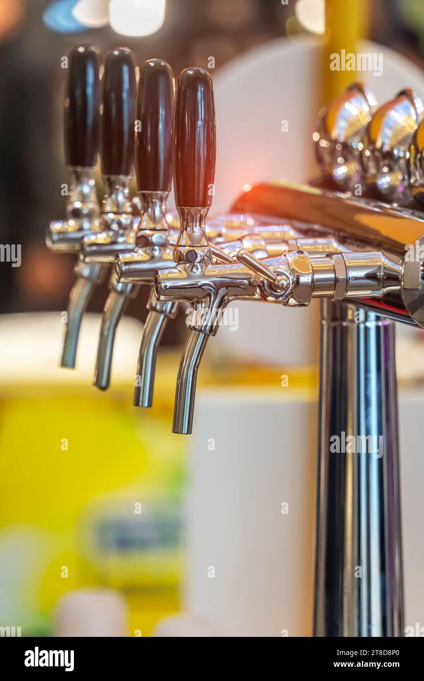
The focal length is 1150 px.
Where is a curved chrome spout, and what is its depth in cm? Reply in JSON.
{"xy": [109, 331], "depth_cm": 84.9}
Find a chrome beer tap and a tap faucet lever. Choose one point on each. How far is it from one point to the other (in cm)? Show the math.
Chrome beer tap: pixel (114, 195), depth: about 84.3 cm
Tap faucet lever: pixel (192, 209), depth: about 71.1 cm
Difference across the image: about 6.5 cm
Depth difference = 84.3 - 71.1 = 13.2 cm
Straight-line distance = sqrt(difference across the image^2 + depth difference^2) = sqrt(6.5^2 + 13.2^2) = 14.7 cm
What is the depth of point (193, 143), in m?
0.70
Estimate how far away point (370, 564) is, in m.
0.85
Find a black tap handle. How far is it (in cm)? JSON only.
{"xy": [195, 139], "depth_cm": 69.5}
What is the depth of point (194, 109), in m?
0.69
